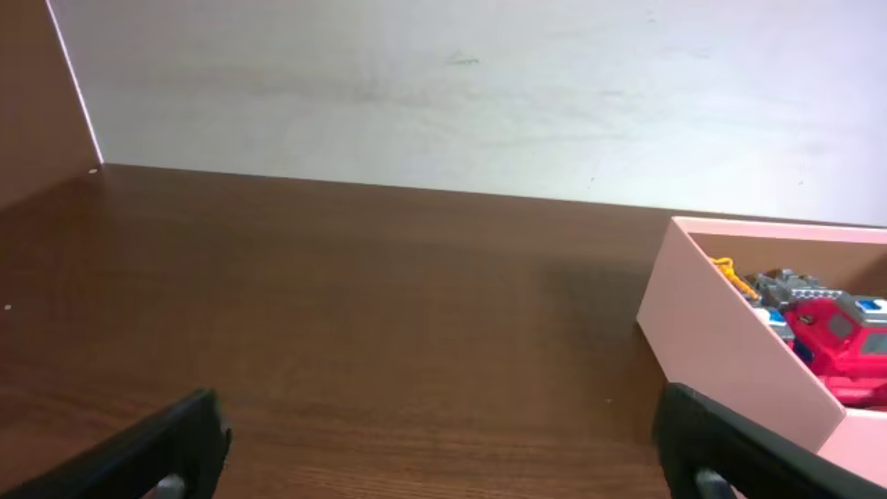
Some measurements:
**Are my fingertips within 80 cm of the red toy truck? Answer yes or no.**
Yes

